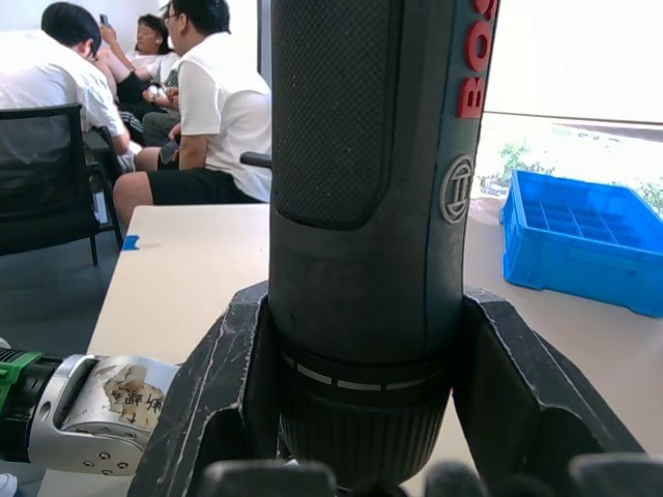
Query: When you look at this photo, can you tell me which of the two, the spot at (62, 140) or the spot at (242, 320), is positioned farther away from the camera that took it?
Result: the spot at (62, 140)
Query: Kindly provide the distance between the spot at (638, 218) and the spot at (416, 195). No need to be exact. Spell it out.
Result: seventy-two centimetres
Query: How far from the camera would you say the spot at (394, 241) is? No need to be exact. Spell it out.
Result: six centimetres
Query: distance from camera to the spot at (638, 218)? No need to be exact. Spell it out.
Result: sixty-two centimetres
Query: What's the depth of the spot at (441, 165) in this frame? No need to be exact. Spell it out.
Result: six centimetres
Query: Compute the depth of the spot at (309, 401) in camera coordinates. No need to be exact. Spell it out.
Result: eight centimetres
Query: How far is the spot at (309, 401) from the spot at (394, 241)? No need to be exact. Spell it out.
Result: four centimetres
